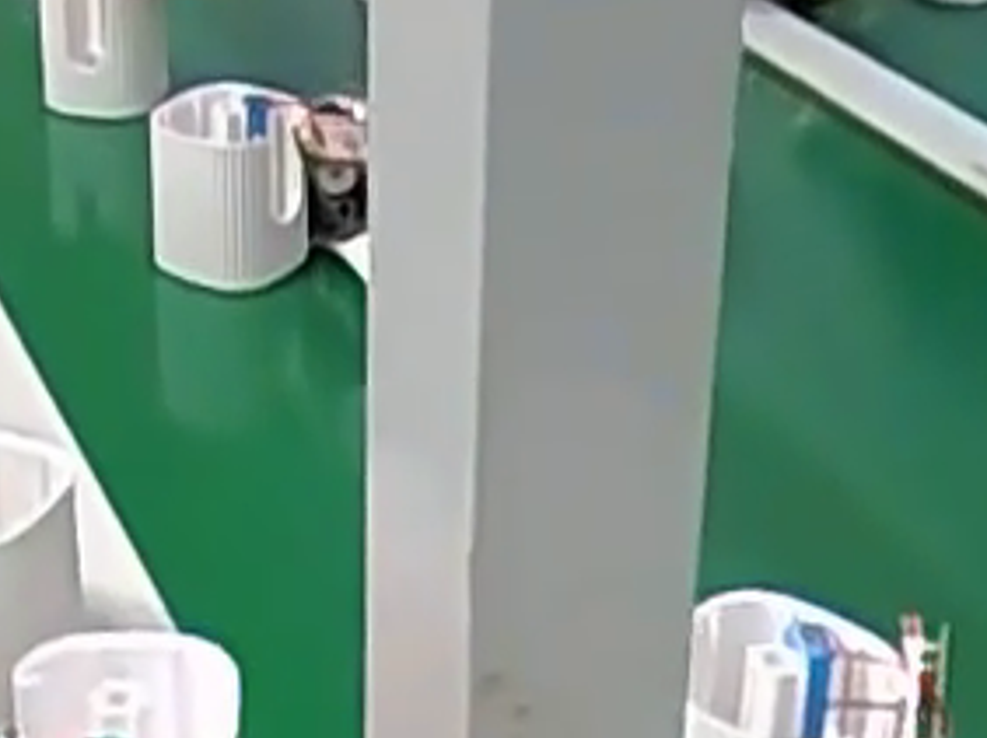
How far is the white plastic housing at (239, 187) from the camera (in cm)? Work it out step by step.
Endpoints: (232, 80), (232, 294)
Real size ≈ 8.3 cm
Size in pixels = 294 - 80 = 214 px
Focal length ≈ 2160 px
Distance = focal length × real size / size in pixels = 2160 × 8.3 / 214 = 83.8 cm
